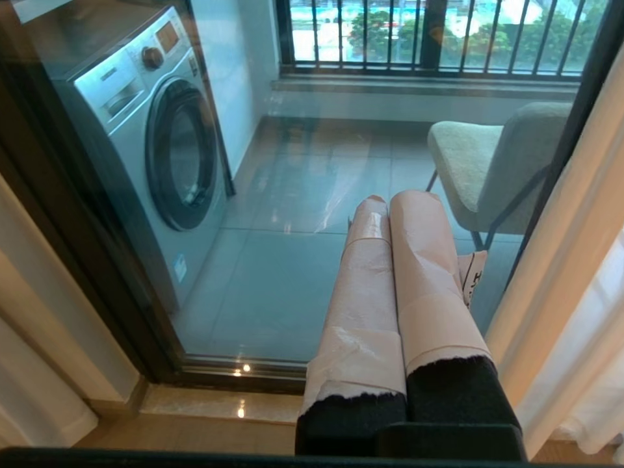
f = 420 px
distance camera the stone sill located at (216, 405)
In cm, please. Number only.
135.1
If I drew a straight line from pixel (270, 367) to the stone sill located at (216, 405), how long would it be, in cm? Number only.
20.8
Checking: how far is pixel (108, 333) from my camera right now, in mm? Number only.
1163
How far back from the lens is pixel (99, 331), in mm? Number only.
1128
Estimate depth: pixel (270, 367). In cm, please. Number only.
134.5
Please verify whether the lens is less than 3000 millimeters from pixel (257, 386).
yes
